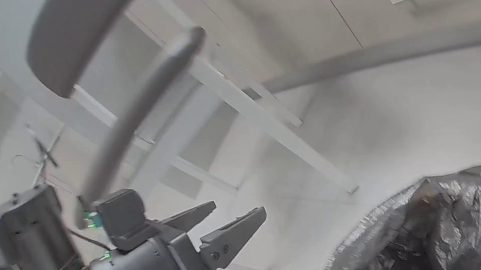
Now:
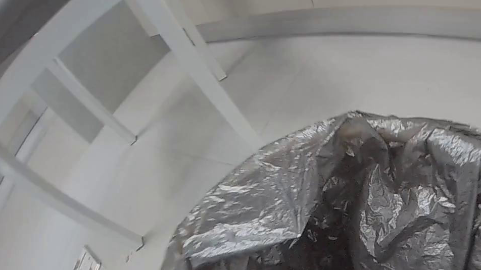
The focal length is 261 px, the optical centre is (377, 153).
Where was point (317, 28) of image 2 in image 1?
[368, 60]
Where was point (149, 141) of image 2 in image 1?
[249, 190]
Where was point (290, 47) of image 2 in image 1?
[350, 83]
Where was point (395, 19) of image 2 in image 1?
[436, 38]
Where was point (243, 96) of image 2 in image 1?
[322, 137]
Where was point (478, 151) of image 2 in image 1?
out of view
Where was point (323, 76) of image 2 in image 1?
[386, 107]
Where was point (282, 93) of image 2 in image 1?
[355, 130]
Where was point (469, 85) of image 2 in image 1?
out of view
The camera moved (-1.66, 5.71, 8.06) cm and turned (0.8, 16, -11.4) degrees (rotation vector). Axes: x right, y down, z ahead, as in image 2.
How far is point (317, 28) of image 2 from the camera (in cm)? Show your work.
Match in image 1: (368, 60)
Lens distortion: too large to triangulate
Depth ≈ 72.0 cm
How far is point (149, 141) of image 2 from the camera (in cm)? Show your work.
Match in image 1: (249, 190)
Lens distortion: too large to triangulate
Depth ≈ 57.9 cm
